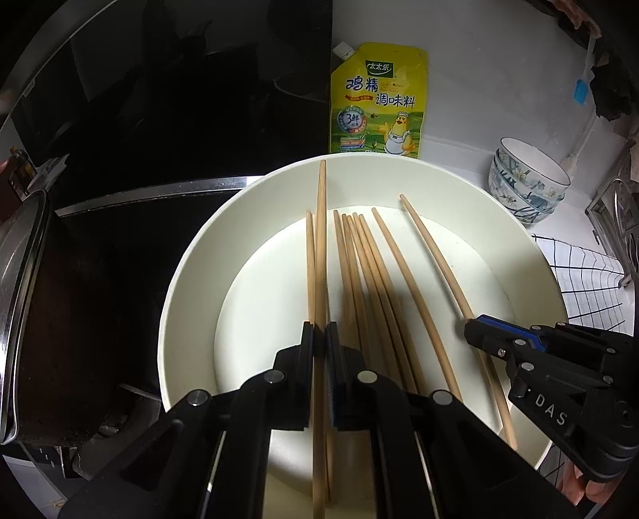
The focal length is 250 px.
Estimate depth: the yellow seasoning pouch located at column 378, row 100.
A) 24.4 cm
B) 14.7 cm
A
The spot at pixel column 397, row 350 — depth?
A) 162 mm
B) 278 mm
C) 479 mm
A
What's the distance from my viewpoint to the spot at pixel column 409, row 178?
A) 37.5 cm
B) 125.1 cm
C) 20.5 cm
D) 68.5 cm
C
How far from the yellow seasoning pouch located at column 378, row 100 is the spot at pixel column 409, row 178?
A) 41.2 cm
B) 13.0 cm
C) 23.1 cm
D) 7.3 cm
B
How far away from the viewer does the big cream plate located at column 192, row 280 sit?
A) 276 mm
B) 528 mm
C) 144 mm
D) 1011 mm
C
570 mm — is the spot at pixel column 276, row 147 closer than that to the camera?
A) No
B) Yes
B
